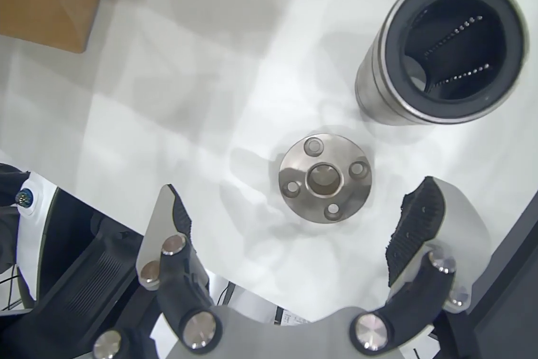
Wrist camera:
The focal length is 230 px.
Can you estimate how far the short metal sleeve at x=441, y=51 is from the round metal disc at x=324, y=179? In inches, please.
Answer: 4 inches.
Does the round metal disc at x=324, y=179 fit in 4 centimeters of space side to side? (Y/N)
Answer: N.
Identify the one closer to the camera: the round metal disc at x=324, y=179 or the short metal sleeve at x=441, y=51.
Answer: The short metal sleeve.
